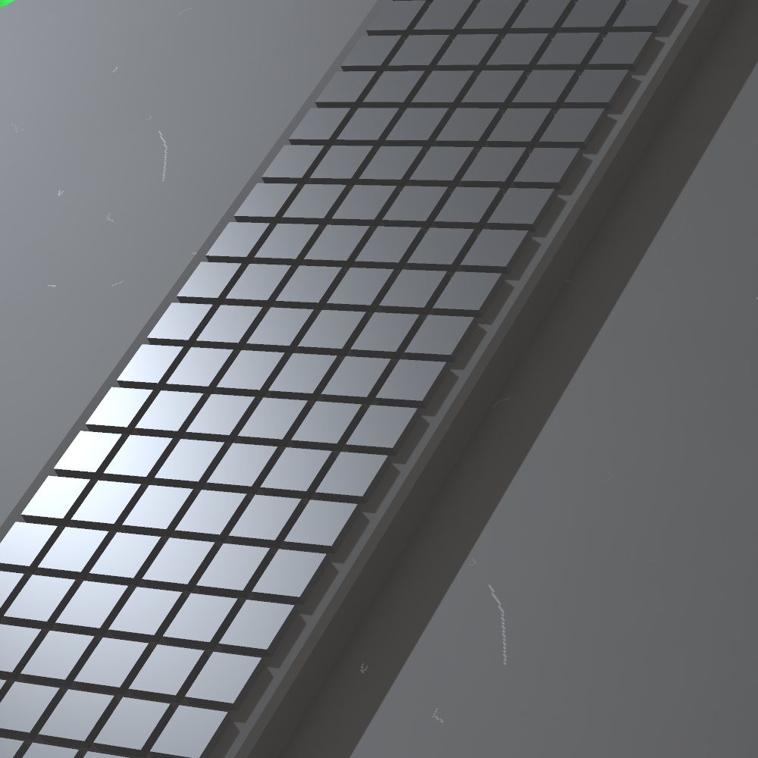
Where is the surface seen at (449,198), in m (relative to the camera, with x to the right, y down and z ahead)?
(0.021, -0.055, 0.922)

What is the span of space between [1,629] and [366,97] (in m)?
0.235

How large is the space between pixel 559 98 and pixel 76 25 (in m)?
0.254

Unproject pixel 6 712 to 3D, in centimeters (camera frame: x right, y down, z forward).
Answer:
(-10.1, 9.0, 81.7)

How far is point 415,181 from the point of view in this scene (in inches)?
36.90

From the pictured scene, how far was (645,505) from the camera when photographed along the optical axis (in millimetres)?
811

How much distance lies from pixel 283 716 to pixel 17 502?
14.1 centimetres

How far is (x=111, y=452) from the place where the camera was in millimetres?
889

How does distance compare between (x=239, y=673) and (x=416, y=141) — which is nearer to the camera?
(x=239, y=673)

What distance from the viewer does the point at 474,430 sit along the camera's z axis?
0.858 meters

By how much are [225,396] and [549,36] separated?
0.174 m

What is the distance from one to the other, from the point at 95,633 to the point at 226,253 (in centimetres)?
15.9

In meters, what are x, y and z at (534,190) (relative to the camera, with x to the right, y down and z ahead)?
(0.047, -0.057, 0.909)

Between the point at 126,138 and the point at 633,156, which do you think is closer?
the point at 633,156

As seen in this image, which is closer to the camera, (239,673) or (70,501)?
(239,673)

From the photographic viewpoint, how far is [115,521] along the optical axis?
0.863 meters

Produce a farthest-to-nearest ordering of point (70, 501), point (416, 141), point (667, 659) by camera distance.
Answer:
point (416, 141) > point (70, 501) > point (667, 659)

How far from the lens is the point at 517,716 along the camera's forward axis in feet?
2.523

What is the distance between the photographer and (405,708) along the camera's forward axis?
786mm

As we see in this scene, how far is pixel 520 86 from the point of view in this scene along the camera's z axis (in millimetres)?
959

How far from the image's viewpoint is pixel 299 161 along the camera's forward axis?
38.13 inches

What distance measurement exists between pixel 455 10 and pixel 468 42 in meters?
0.022

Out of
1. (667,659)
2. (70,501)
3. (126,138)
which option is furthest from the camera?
(126,138)
